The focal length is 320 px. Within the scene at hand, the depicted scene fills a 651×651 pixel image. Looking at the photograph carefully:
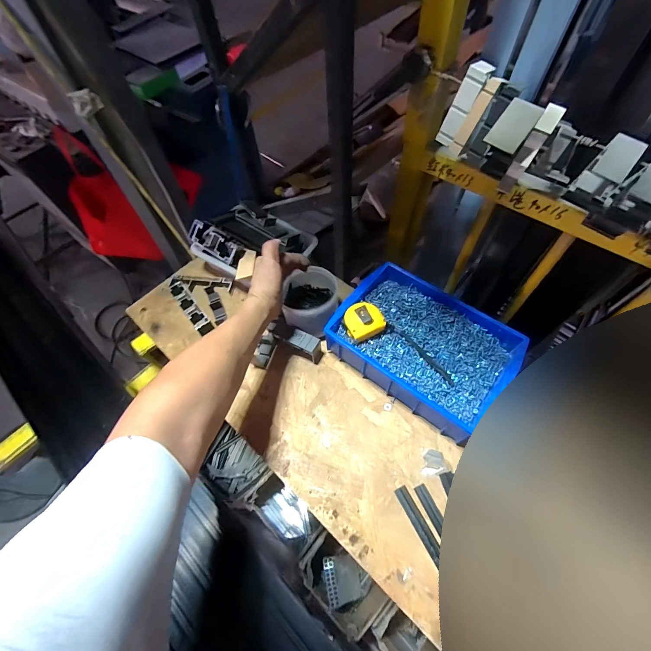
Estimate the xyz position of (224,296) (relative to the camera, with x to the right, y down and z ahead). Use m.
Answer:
(-0.229, -0.065, 0.723)

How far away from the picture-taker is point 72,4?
47.9 cm

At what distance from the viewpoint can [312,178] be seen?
0.709 meters

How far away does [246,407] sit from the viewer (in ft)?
1.922

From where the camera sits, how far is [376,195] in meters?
0.946

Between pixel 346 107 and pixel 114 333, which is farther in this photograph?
pixel 114 333

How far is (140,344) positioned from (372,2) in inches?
35.16

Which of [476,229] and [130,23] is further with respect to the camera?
[130,23]

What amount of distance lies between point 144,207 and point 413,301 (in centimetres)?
62.0

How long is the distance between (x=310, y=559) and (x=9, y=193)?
96.44 inches

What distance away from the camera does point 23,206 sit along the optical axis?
1996 mm

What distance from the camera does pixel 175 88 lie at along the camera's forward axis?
105.3 centimetres

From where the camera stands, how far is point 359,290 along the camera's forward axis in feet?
1.972

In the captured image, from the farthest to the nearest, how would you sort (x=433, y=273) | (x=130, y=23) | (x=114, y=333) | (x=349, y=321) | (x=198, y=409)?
(x=114, y=333), (x=130, y=23), (x=433, y=273), (x=349, y=321), (x=198, y=409)

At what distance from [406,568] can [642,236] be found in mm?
568

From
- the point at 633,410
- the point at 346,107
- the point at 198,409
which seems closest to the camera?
the point at 198,409

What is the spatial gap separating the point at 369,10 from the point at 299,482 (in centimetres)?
97.7

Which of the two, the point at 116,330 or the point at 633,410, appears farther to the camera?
the point at 116,330

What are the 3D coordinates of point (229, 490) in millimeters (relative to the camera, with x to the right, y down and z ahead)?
(-319, 545, 1054)

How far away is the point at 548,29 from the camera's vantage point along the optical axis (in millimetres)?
403

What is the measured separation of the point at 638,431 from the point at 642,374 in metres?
0.107

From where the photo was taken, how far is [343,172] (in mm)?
490

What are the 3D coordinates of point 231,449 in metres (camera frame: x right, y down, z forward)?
(-0.325, 0.432, 1.105)
